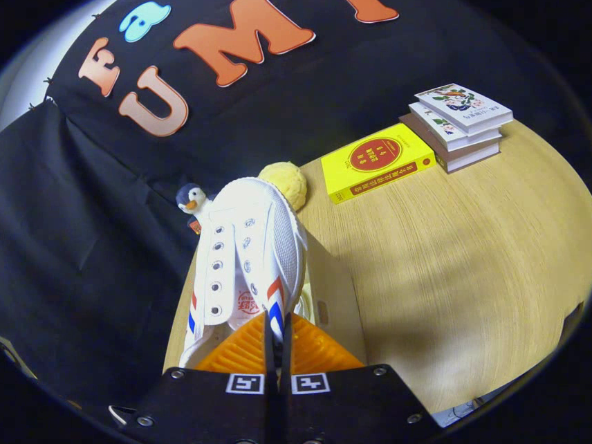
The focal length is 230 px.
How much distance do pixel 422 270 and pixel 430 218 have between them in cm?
11.5

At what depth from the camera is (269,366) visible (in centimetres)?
7.9

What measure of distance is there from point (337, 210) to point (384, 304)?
266 mm

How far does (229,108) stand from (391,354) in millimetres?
869

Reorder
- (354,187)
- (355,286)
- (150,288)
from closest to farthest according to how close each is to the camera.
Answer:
(355,286) < (354,187) < (150,288)

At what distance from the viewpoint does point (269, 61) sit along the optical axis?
1.715ft

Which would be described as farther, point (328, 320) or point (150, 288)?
point (150, 288)

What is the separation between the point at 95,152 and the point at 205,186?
0.642m

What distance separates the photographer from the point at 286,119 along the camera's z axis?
701 mm

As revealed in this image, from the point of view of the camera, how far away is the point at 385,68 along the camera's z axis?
500mm

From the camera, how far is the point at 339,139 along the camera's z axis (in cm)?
74.5

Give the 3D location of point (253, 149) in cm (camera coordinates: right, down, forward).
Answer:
(-15.9, -31.7, 81.5)

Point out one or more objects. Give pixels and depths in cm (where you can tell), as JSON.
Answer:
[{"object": "book", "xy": [377, 162], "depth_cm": 48.4}, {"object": "round plush", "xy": [286, 181], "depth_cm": 53.4}, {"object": "penguin toy", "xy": [189, 202], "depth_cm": 63.1}, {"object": "box", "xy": [335, 303], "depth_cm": 24.5}, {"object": "table", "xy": [449, 281], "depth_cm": 27.3}, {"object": "white shoe", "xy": [246, 254]}]

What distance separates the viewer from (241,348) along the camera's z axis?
3.62 inches

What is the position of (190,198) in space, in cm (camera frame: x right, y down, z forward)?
(-31.6, -8.1, 62.8)

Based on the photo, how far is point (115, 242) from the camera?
79.0 centimetres

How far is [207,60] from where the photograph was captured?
50.5 cm

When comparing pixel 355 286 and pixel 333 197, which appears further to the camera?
pixel 333 197
